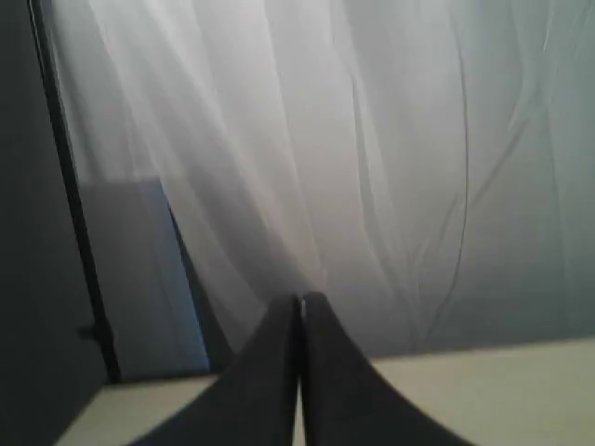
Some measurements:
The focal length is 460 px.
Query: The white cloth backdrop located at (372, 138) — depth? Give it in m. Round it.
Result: 0.77
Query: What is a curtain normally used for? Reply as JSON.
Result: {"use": "covering or screening off an area"}
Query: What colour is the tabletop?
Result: The tabletop is a pale cream colour.
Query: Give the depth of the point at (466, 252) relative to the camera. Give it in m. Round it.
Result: 0.80
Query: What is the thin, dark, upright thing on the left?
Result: It is a dark pole.
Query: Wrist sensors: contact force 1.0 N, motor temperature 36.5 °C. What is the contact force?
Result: The contact force is 1.0 N.
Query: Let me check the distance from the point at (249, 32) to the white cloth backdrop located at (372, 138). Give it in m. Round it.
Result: 0.27
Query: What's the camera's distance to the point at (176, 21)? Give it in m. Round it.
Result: 0.77
